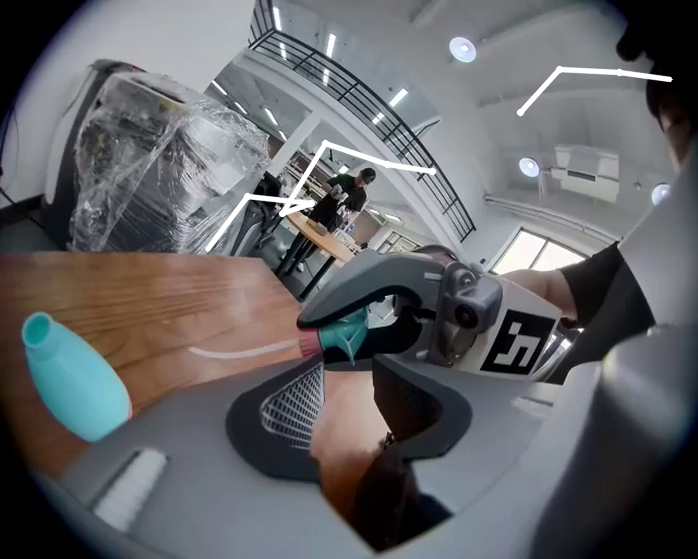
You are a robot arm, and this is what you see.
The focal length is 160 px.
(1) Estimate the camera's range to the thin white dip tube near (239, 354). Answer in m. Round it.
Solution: around 0.2 m
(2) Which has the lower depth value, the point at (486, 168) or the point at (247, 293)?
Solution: the point at (247, 293)
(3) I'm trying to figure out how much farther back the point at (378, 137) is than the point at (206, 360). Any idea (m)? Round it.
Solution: around 2.8 m
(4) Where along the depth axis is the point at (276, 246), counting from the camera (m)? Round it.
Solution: around 2.4 m
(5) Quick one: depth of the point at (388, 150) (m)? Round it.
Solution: around 3.1 m
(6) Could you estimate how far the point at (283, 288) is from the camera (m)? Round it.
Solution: around 0.5 m
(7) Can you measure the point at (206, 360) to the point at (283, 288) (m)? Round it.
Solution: around 0.3 m
